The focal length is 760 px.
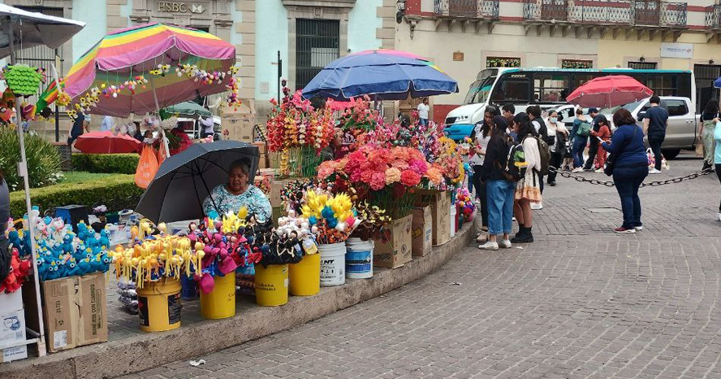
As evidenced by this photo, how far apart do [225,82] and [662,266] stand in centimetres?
607

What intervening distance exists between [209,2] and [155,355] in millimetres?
22694

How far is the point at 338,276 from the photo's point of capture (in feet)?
22.3

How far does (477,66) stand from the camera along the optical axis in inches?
1183

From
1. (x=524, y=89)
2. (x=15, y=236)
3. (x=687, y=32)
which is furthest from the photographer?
(x=687, y=32)

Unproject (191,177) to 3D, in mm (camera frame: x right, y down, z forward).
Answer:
(-1508, -105, 6806)

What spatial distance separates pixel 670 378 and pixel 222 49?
611cm

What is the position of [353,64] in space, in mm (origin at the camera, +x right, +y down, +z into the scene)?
(-98, -1773, 10878)

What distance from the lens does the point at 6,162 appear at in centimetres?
1126

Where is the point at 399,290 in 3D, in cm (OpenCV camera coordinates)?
(39, 100, 750)

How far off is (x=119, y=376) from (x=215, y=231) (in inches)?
48.8

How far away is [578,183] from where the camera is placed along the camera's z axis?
56.2 ft

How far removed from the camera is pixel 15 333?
15.5ft

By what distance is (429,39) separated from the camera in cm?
2945

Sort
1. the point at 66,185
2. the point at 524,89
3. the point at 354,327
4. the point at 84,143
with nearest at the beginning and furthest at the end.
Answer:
the point at 354,327
the point at 66,185
the point at 84,143
the point at 524,89

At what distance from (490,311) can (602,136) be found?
12.6 metres

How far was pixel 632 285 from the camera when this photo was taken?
24.7ft

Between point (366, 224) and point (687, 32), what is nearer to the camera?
point (366, 224)

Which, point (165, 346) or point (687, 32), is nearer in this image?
point (165, 346)

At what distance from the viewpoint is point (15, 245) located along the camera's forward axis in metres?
4.90

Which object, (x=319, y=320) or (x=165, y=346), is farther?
(x=319, y=320)

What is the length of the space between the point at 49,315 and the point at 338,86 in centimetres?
613

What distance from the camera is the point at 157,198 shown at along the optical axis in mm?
6654
